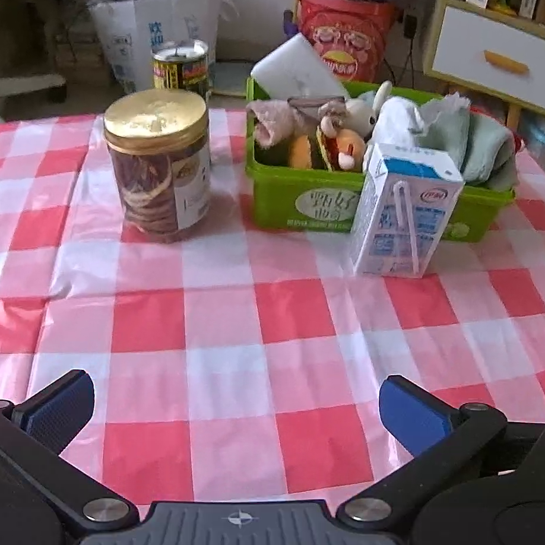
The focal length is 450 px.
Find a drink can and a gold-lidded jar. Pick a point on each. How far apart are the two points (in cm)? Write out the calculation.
Drink can: pixel (181, 66), depth ~ 35.6 cm
Gold-lidded jar: pixel (161, 173), depth ~ 32.6 cm
Gap across the image ~ 10.6 cm
Depth gap = 35.6 - 32.6 = 3.0 cm
Total distance = sqrt(gap across the image**2 + depth gap**2) = sqrt(10.6**2 + 3.0**2) = 11.0 cm
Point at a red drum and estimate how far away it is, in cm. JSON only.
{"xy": [345, 37], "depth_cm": 99.3}
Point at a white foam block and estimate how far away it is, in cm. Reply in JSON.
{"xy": [297, 69], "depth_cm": 43.1}
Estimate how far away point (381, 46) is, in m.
1.025
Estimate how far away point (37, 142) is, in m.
0.487
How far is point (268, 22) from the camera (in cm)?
124.6
